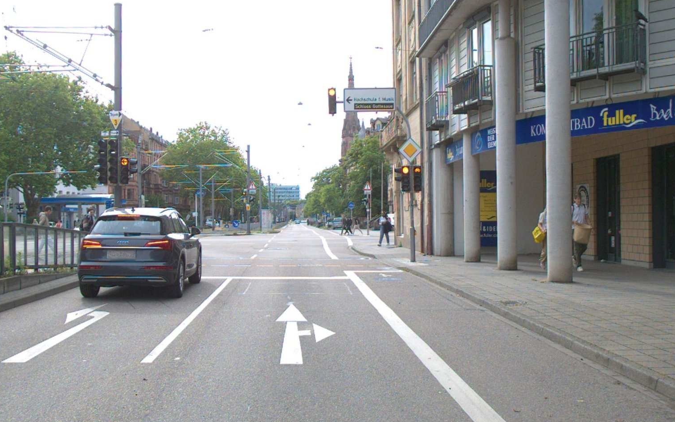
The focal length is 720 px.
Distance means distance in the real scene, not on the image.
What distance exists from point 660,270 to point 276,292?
370 inches

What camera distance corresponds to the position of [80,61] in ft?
76.8

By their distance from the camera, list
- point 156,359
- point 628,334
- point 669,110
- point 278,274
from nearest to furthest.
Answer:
point 156,359
point 628,334
point 669,110
point 278,274

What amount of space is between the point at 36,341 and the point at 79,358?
1.38m

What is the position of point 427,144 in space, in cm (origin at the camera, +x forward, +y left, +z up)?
(2703, -337, 237)

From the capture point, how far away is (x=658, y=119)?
638 inches

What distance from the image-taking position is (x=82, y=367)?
7.30 m

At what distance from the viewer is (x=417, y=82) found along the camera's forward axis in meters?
29.1

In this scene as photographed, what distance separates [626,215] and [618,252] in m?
1.79

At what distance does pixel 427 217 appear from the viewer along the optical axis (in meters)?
27.0

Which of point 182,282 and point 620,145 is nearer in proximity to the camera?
point 182,282

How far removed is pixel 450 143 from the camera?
2623 centimetres

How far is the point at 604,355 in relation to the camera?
7840 millimetres

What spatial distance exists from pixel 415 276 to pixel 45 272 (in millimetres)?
8620

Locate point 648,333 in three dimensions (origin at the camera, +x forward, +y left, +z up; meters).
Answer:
(8.86, -3.79, -1.42)

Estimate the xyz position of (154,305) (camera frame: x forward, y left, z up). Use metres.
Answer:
(12.29, 3.15, -1.55)

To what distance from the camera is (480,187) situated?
26.6m

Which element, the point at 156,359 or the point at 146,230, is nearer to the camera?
the point at 156,359

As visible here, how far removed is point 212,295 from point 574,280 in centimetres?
750

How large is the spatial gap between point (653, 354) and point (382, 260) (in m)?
17.3

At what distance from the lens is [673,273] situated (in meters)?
16.6

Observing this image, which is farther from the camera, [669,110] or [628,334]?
[669,110]

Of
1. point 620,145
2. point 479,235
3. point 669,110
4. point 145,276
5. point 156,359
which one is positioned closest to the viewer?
point 156,359
